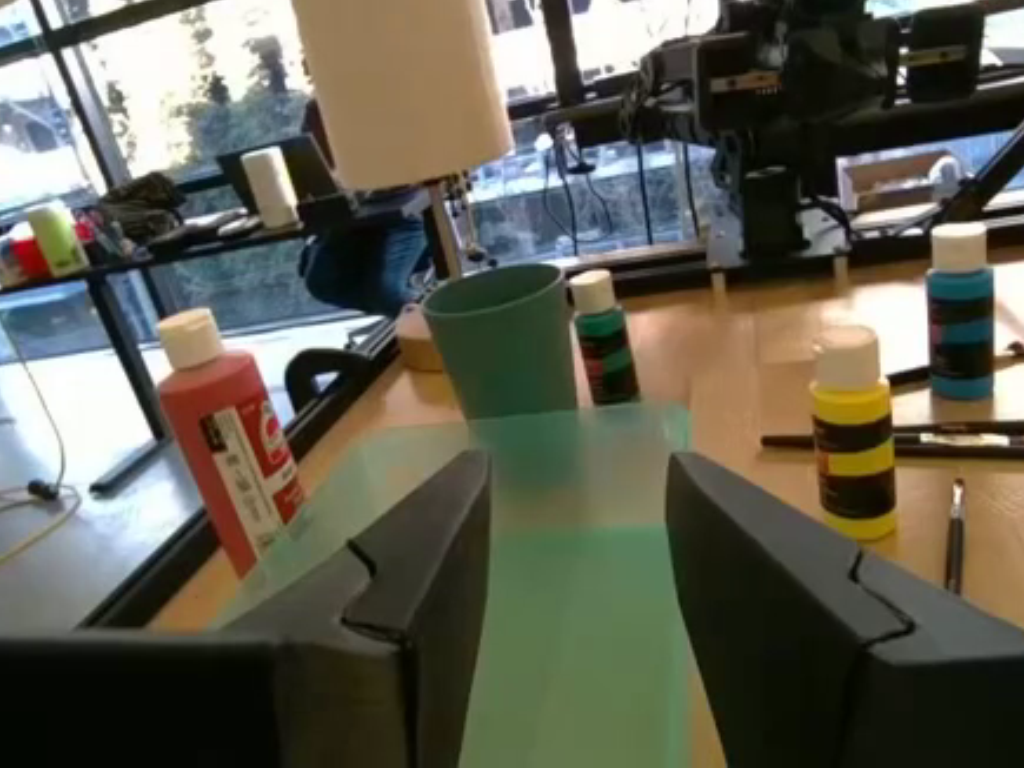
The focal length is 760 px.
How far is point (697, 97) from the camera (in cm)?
53.5
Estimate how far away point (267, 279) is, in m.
3.87
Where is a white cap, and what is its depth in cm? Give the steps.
Position in the image: (187, 330)
Opposite edges: (163, 348), (218, 329)
Span in the image = √((218 − 163)² + (348 − 329)²) = 58 px
Real span ≈ 2.7 cm
Distance = focal length × real span / span in the image = 760 × 2.7 / 58 = 35.4 cm
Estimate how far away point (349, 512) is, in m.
0.40
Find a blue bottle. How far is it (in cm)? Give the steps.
Position in the image: (961, 281)
Opposite edges: (961, 224), (961, 399)
Span in the image = 399 − 224 = 175 px
Real span ≈ 10.2 cm
Distance = focal length × real span / span in the image = 760 × 10.2 / 175 = 44.3 cm
